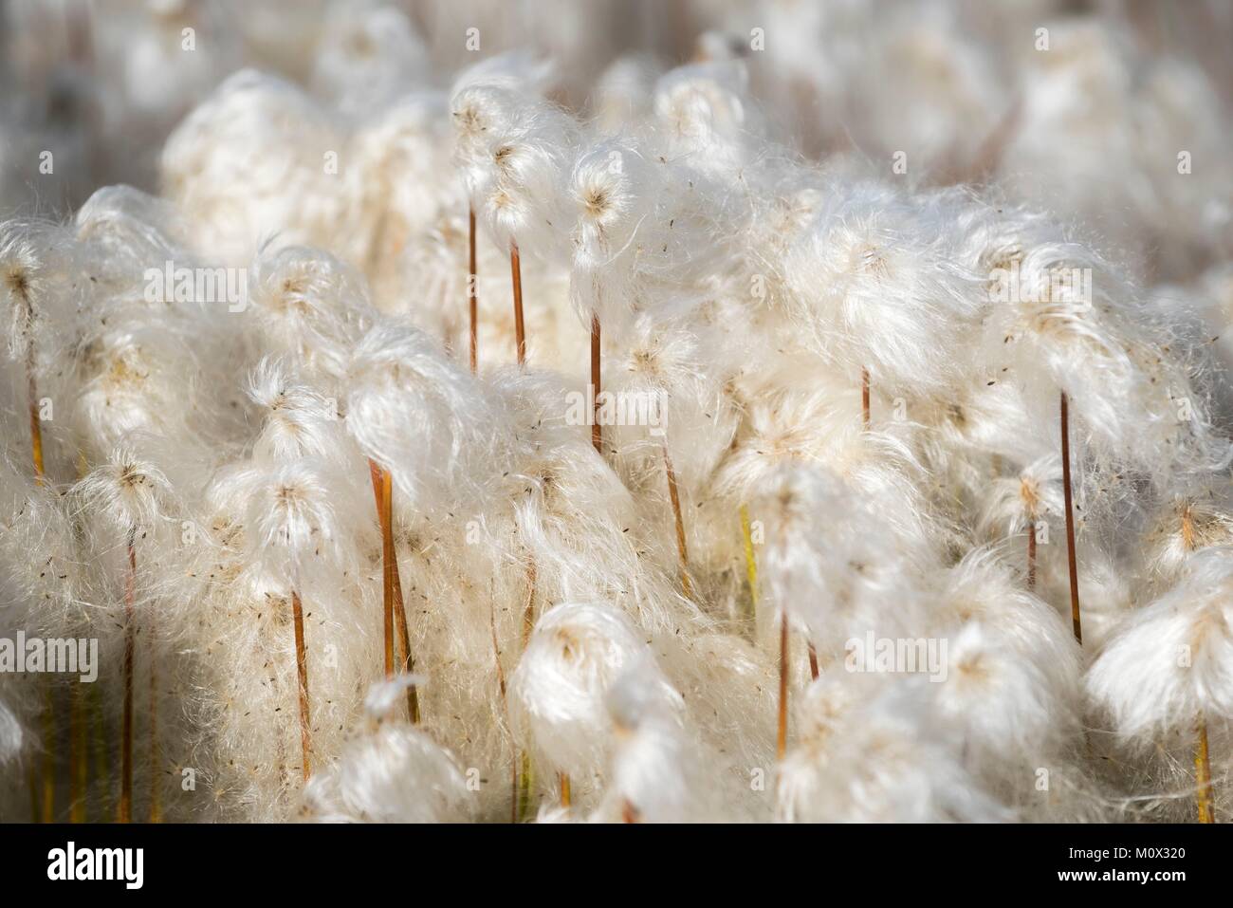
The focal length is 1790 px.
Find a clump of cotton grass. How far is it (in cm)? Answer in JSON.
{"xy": [576, 686], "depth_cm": 42.8}
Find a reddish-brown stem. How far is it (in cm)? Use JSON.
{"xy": [128, 681], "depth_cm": 48.2}
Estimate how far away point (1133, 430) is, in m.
0.472
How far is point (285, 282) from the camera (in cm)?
51.1
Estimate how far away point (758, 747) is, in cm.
46.4
